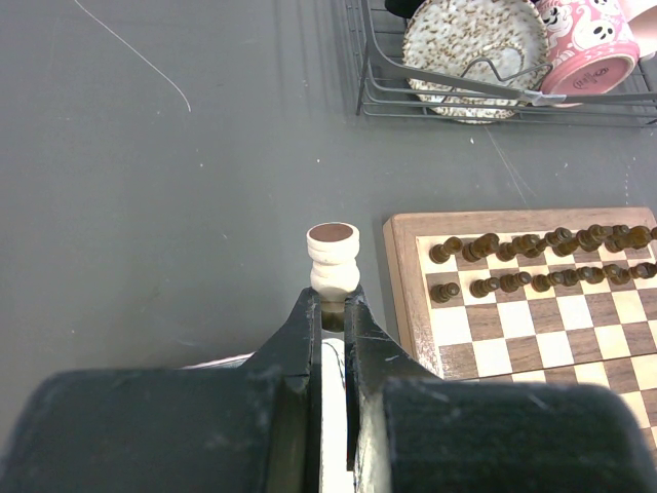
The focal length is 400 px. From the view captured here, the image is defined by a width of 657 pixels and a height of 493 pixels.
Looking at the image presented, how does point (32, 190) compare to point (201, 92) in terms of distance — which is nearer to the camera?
point (32, 190)

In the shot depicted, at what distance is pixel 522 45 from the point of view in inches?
13.86

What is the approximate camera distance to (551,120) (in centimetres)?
44.5

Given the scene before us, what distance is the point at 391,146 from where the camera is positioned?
0.397 meters

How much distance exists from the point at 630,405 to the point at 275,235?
13.30 inches

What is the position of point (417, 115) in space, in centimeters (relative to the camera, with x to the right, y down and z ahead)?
(8.5, -13.4, 40.7)

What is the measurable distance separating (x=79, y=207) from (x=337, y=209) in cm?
21.2

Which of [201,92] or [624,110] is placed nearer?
[201,92]

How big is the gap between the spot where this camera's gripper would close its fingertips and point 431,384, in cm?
11.6

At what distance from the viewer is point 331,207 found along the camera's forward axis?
364mm

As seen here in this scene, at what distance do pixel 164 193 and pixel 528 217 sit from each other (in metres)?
0.329

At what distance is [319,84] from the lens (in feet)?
1.317

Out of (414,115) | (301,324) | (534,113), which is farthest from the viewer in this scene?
(534,113)

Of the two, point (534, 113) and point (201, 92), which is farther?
point (534, 113)

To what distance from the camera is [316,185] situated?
0.368 meters

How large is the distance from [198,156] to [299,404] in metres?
0.343

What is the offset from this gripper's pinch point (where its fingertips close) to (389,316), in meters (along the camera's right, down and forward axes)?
(0.047, 0.041, 0.195)

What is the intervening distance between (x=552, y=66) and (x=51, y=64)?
0.451 m

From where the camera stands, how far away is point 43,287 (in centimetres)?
29.7

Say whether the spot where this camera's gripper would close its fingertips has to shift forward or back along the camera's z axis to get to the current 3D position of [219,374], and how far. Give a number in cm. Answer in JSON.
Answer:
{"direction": "back", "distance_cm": 11.4}

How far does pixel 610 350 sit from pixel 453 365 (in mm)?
154

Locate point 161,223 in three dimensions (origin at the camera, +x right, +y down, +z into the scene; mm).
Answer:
(-142, -20, 329)

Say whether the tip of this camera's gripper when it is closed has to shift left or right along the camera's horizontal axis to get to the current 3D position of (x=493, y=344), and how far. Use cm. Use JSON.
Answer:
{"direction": "right", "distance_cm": 13.1}

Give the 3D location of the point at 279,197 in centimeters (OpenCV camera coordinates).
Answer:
(-4.8, -4.4, 35.7)

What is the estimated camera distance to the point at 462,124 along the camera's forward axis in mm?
423

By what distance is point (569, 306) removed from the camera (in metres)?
0.356

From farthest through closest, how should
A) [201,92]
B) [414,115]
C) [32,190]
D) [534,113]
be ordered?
[534,113]
[414,115]
[201,92]
[32,190]
